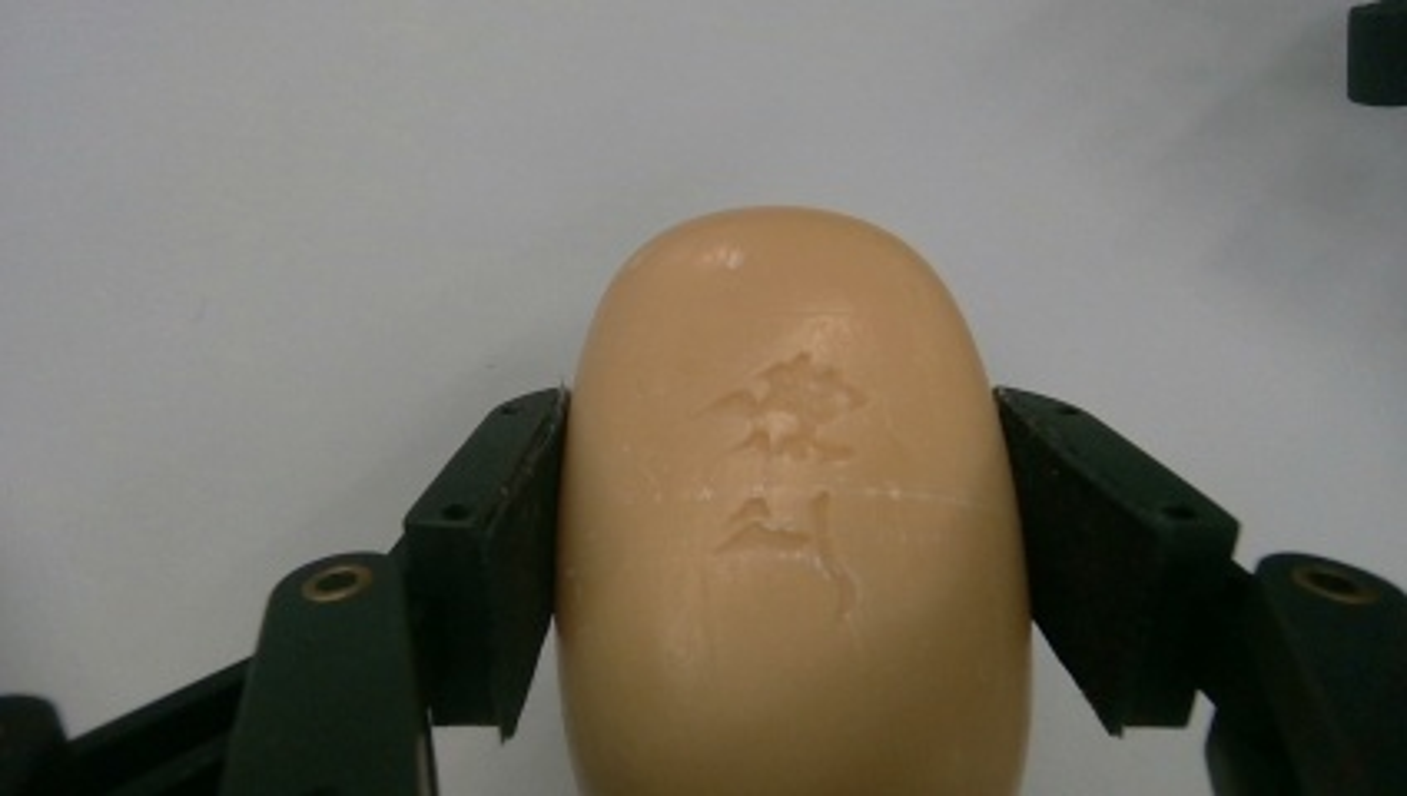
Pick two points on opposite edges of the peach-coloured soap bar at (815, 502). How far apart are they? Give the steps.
Physical size ≈ 5.2 cm
Edges: (562, 502), (1013, 502)
Apparent size = 1013 - 562 = 451 px
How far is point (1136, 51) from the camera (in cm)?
24.1
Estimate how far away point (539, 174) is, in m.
0.213
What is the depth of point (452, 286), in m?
0.193
